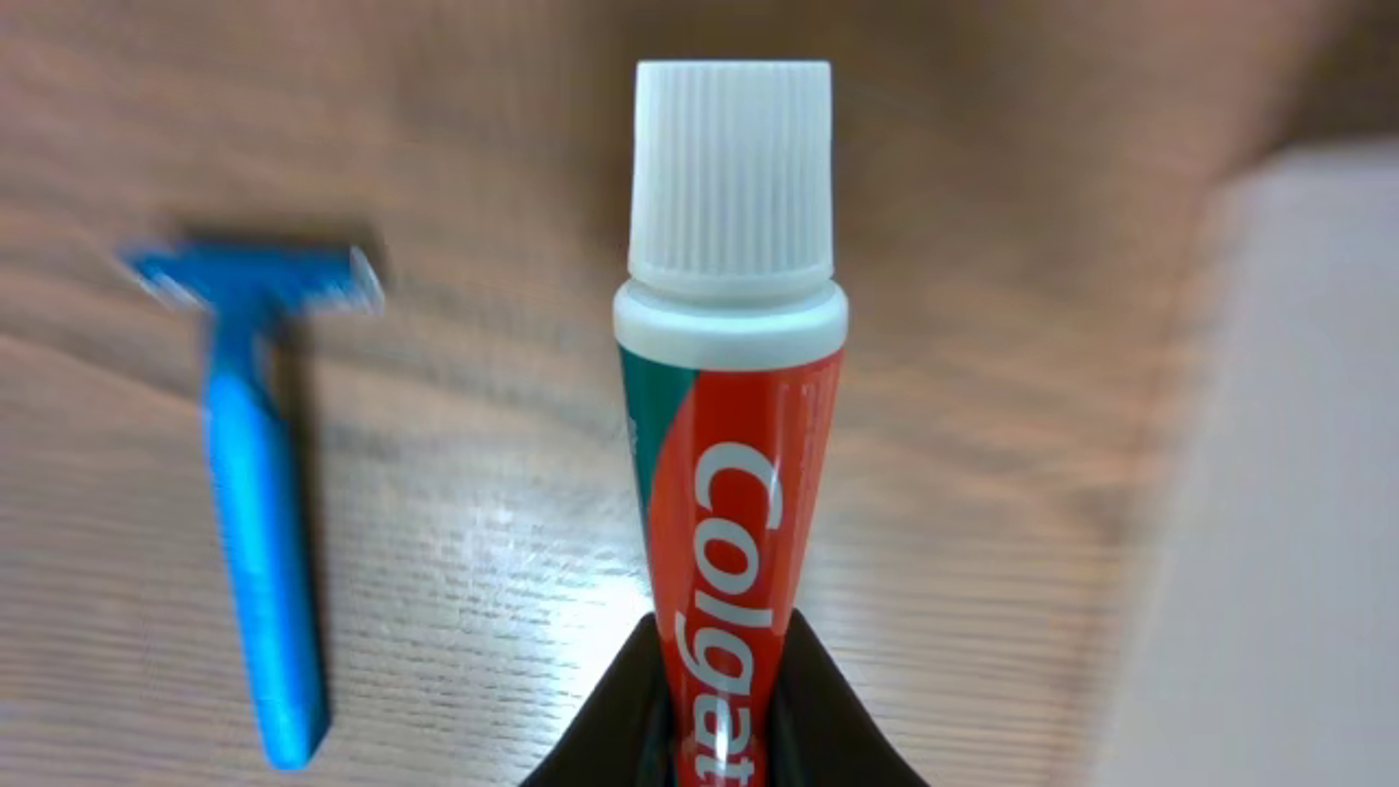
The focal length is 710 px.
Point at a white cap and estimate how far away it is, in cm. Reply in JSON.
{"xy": [731, 178], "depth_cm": 5.5}
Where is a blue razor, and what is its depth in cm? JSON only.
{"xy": [254, 283], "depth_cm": 13.0}
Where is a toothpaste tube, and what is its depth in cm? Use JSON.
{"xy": [731, 313], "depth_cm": 5.5}
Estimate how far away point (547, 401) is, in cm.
14.8
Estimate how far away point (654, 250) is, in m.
0.06
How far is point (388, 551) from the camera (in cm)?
15.5
